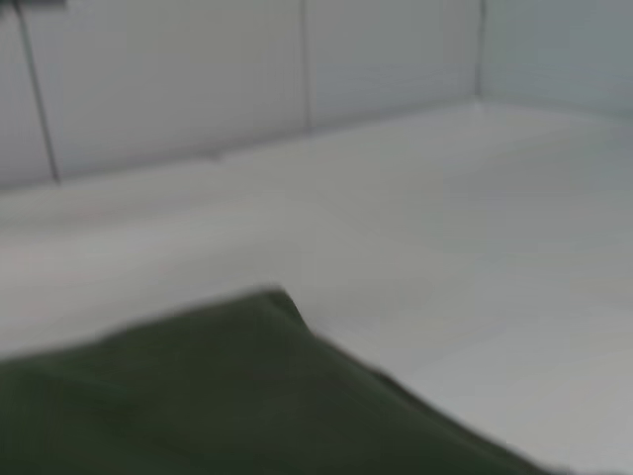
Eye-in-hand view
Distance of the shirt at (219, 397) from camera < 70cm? yes
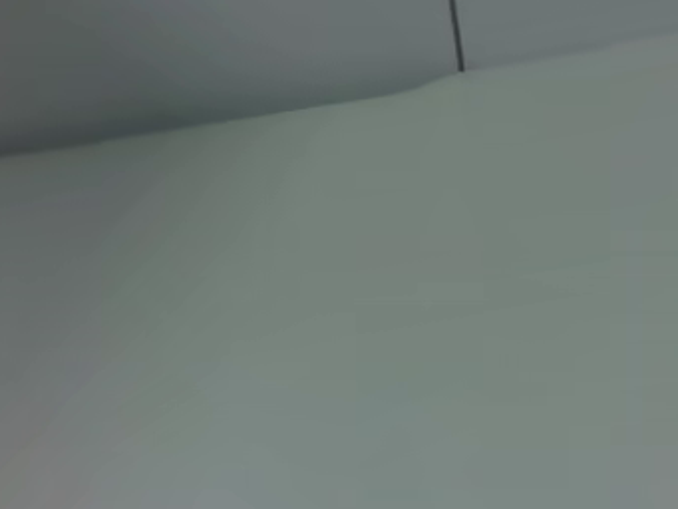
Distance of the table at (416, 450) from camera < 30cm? no
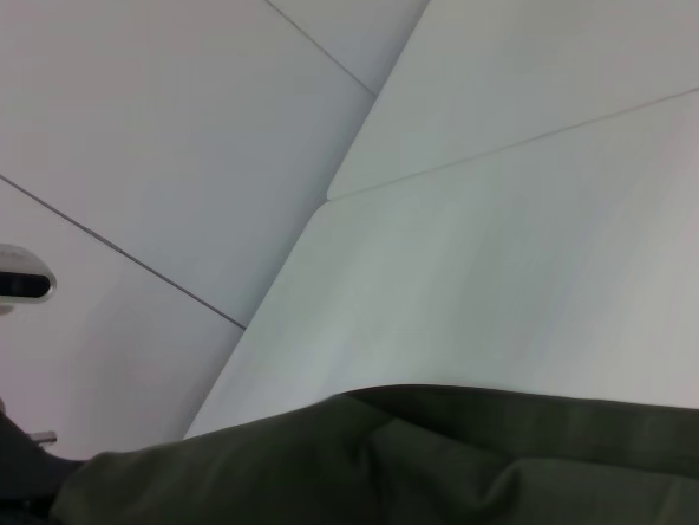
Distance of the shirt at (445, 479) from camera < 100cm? yes
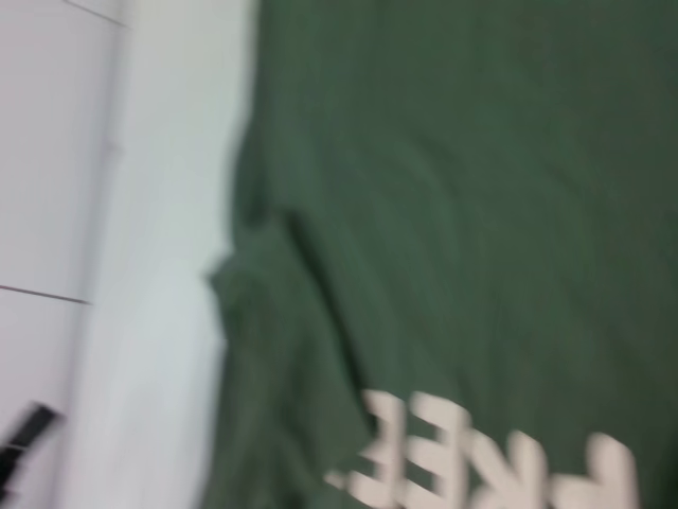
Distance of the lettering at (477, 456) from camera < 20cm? no
